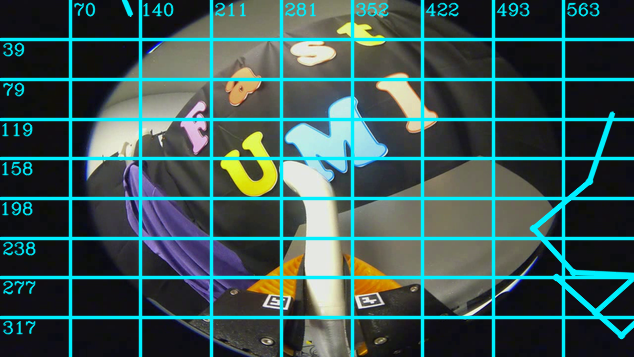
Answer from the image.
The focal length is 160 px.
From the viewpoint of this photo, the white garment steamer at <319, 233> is 12.2 cm away.
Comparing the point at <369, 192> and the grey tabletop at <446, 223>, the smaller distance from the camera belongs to the grey tabletop at <446, 223>.
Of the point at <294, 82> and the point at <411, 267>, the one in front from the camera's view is the point at <411, 267>.
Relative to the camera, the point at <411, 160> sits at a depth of 55.6 cm.
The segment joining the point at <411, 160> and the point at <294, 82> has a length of 61.0 cm.
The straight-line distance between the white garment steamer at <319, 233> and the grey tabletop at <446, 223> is 21.2 cm.
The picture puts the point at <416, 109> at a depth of 47.9 cm.
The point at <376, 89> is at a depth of 49.2 cm.
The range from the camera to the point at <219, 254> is 25.5 cm.
